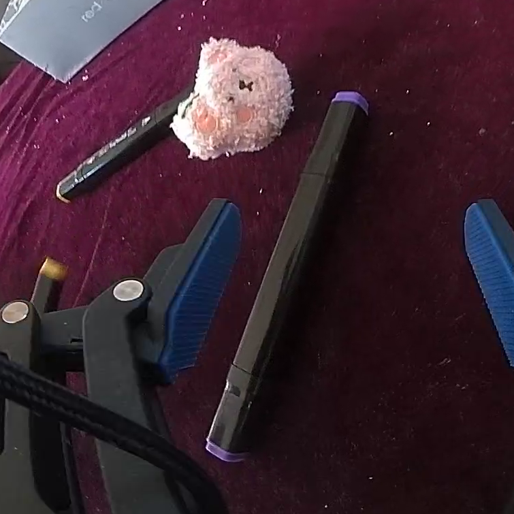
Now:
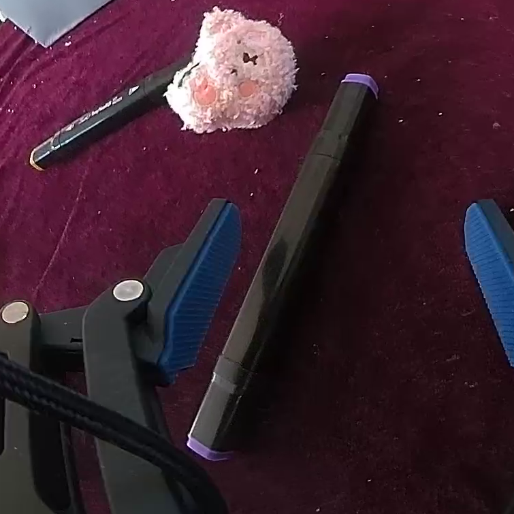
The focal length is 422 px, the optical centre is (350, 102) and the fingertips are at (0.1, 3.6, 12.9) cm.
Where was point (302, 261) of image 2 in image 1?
[302, 271]
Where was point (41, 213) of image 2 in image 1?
[71, 243]
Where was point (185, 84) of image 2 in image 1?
[187, 114]
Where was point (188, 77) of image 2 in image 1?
[190, 108]
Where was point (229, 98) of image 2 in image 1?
[228, 125]
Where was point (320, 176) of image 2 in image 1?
[314, 193]
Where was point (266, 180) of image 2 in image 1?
[270, 199]
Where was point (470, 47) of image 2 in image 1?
[458, 54]
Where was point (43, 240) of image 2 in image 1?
[74, 268]
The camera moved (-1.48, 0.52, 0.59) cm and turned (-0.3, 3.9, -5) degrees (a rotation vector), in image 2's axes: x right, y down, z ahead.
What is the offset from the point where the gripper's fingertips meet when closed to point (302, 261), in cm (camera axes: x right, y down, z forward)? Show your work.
Same point in image 1: (302, 271)
Lens distortion: significant, but it mostly cancels in the depth
Corrected for the turn = (302, 271) rotated by (0.3, -3.9, 5) degrees = (258, 264)
Disparity in x = 258 − 302 = -44 px
Pixels from centre = 258 − 350 = -92 px
Depth = (focal length × move right − pixels from centre × move ahead) ÷ disparity = (422 × (-1.48) − (-92) × 0.59) ÷ (-44) = (-624.56 − (-54.28)) ÷ (-44) = -570.28 ÷ (-44) = 13.0 cm
Right of the camera ≈ -1.6 cm
Down from the camera ≈ 5.2 cm
From the fingertips = (right, down, depth) − fingertips = (-1.6, 5.2, 13.0) − (0.1, 3.6, 12.9) = (-1.7, 1.6, 0.1) cm
Between the fingers? maybe
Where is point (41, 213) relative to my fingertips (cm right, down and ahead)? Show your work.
Same point in image 1: (71, 243)
Lens distortion: too large to triangulate
Estimated depth ≈ 19.8 cm
Right of the camera ≈ -18.7 cm
Down from the camera ≈ 6.7 cm
From the fingertips = (right, down, depth) − fingertips = (-18.7, 6.7, 19.8) − (0.1, 3.6, 12.9) = (-18.8, 3.1, 6.9) cm
Between the fingers? no
